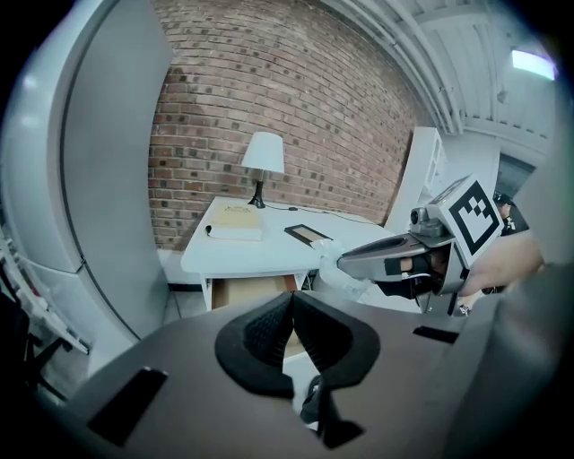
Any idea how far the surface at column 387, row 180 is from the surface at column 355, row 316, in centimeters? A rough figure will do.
approximately 167 centimetres
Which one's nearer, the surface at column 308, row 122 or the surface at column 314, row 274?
the surface at column 308, row 122
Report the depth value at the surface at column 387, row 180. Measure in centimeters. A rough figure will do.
approximately 123 centimetres
